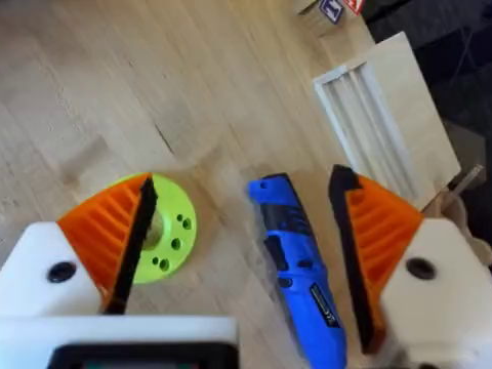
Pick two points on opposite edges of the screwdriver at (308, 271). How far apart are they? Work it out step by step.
True span: about 4.4 cm
Opposite edges: (278, 281), (325, 266)
Apparent span = sqrt((325 - 278)^2 + (281 - 266)^2) = 49 px
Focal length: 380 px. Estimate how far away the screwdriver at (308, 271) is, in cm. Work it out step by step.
Depth = focal length * true span / apparent span = 380 * 4.4 / 49 = 34.1 cm
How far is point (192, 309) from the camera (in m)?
0.323
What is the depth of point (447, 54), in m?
1.267
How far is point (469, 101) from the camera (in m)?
2.098
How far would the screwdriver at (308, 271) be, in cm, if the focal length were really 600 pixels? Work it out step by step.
Depth = focal length * true span / apparent span = 600 * 4.4 / 49 = 53.9 cm
